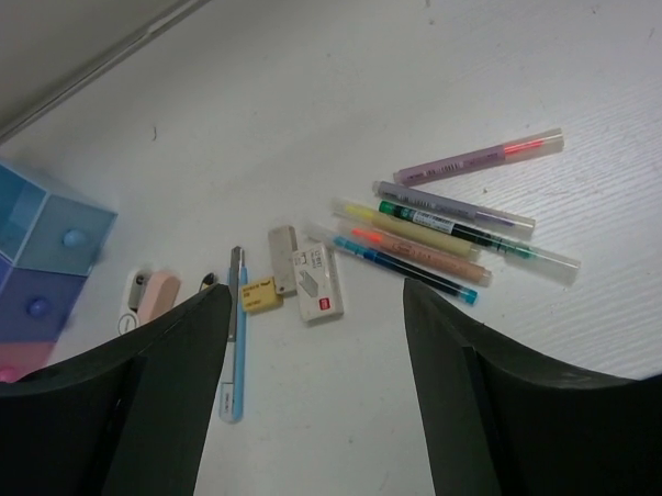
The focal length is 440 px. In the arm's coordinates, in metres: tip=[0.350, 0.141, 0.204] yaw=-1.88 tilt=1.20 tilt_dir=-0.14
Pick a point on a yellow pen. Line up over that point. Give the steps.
Yellow pen: pixel (355, 211)
Going straight down, the gripper lands at: (429, 328)
Offset right in the image ≈ -0.049 m
Offset up in the image ≈ 0.092 m
Image right, in the arm's axes = (cos(yaw), sin(yaw)) = (cos(-1.88), sin(-1.88)) = (-0.304, -0.953)
Image up, in the arm's axes = (-sin(yaw), cos(yaw)) = (0.953, -0.304)
Move = offset right * image right + offset up * image up = -0.049 * (-0.304, -0.953) + 0.092 * (0.953, -0.304) = (0.103, 0.019) m
New position = tip + move = (0.350, 0.141) + (0.103, 0.019) = (0.453, 0.160) m
Distance to move = sqrt(0.103^2 + 0.019^2) = 0.105 m
Lined up to begin with (within 0.02 m)? 0.105 >= 0.02, so no
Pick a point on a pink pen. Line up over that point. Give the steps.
Pink pen: pixel (545, 144)
Going straight down, the gripper lands at: (429, 328)
Offset right in the image ≈ 0.091 m
Offset up in the image ≈ 0.120 m
Image right, in the arm's axes = (cos(yaw), sin(yaw)) = (cos(-1.88), sin(-1.88)) = (-0.304, -0.953)
Image up, in the arm's axes = (-sin(yaw), cos(yaw)) = (0.953, -0.304)
Move = offset right * image right + offset up * image up = 0.091 * (-0.304, -0.953) + 0.120 * (0.953, -0.304) = (0.087, -0.123) m
New position = tip + move = (0.350, 0.141) + (0.087, -0.123) = (0.437, 0.018) m
Distance to move = sqrt(0.087^2 + (-0.123)^2) = 0.151 m
Lined up to begin with (within 0.02 m)? 0.151 >= 0.02, so no
